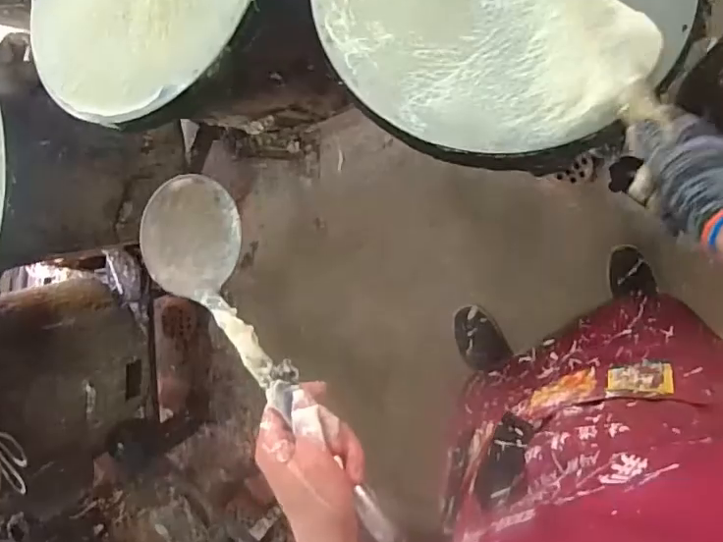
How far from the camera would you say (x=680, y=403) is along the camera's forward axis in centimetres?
46.7

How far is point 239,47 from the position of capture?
63.4 centimetres

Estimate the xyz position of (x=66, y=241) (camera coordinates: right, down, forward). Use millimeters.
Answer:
(-530, -49, 985)

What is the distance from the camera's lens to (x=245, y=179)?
1474 mm

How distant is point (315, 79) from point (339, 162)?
0.535 m

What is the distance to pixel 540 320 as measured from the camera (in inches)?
55.10

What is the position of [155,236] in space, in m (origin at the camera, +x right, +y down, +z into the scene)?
(-0.162, -0.026, 0.456)

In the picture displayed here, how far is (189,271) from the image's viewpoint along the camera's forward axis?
0.480 metres

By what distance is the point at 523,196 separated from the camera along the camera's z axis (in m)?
1.344

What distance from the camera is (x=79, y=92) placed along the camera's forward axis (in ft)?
2.217

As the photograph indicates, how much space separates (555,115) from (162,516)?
3.673ft

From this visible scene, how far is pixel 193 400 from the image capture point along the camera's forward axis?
5.372 ft

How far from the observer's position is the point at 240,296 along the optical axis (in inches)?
60.80

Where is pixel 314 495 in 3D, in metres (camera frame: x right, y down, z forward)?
(-0.036, 0.150, 0.389)
